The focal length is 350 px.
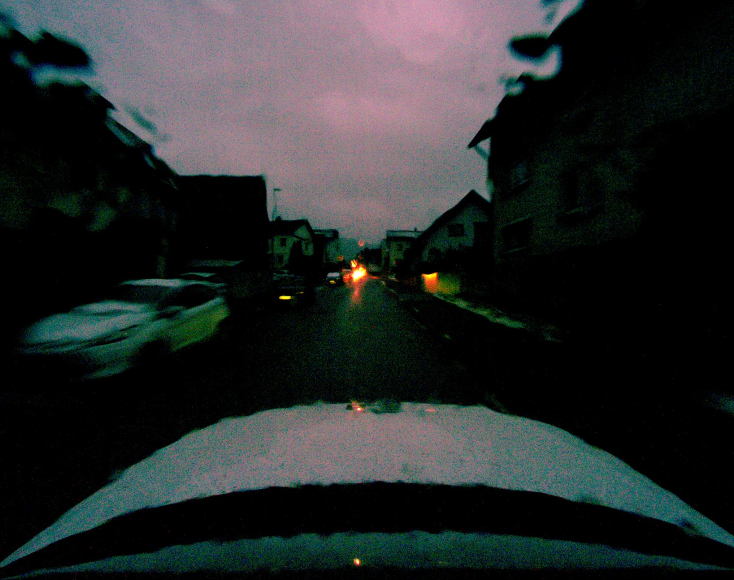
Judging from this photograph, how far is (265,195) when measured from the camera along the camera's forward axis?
978 inches

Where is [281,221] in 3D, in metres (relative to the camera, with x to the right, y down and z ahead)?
(-13.05, -10.36, 52.82)

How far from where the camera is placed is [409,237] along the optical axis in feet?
224

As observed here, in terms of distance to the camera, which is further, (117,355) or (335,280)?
(335,280)

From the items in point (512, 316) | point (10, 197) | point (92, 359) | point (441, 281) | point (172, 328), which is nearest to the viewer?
point (92, 359)

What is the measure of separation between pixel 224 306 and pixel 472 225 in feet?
117

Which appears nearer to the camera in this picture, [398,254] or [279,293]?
[279,293]

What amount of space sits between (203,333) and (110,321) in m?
1.95

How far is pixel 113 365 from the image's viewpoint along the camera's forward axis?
4.75m

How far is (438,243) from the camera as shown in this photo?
1471 inches

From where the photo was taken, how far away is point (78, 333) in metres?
4.65

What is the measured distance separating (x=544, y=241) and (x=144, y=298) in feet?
36.3

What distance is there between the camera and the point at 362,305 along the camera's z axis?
15935 mm

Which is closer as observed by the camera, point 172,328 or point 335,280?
point 172,328

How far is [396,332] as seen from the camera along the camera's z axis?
8702mm

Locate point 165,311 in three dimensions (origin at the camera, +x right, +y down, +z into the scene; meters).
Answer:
(-3.25, 0.33, 5.69)

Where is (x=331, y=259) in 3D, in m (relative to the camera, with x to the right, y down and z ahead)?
(-7.84, -6.62, 77.49)

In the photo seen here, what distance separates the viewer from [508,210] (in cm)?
1403

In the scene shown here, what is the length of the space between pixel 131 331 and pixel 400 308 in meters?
10.4

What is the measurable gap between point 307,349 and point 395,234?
63181 mm

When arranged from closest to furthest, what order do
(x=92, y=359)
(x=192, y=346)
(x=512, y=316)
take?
(x=92, y=359) < (x=192, y=346) < (x=512, y=316)

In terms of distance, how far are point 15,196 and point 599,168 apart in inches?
716

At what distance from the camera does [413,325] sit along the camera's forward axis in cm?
989
